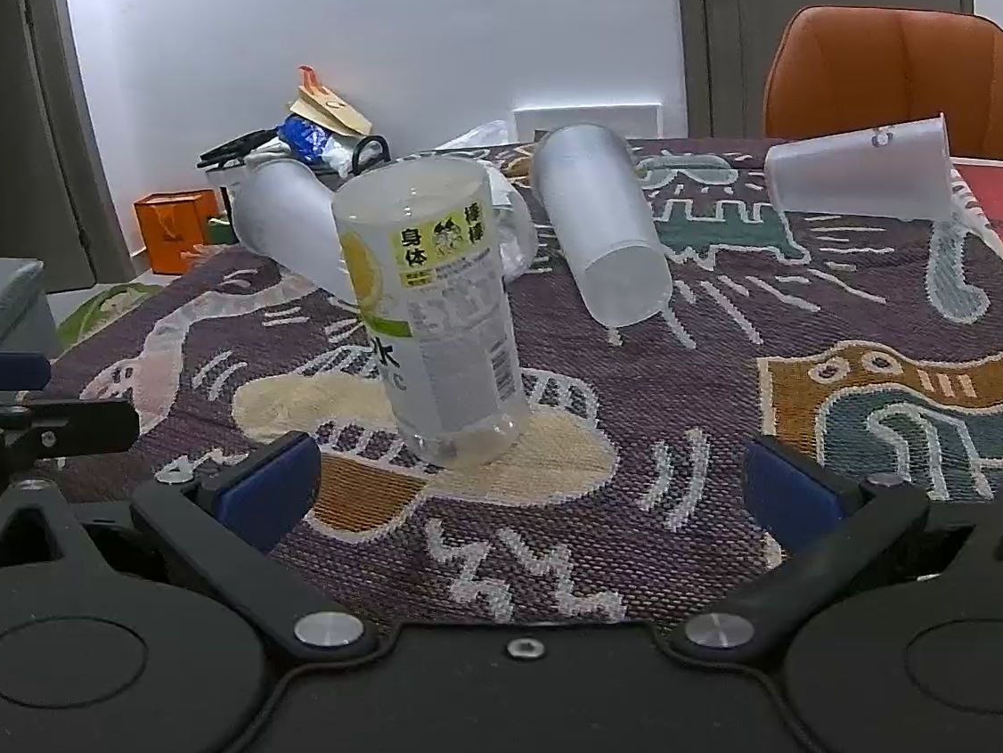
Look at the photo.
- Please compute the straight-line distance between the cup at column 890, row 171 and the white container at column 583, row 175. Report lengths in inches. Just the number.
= 9.2
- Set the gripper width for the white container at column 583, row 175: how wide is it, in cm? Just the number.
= 6.1
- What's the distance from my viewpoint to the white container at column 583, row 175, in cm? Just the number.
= 44.1
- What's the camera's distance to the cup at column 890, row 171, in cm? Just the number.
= 44.0
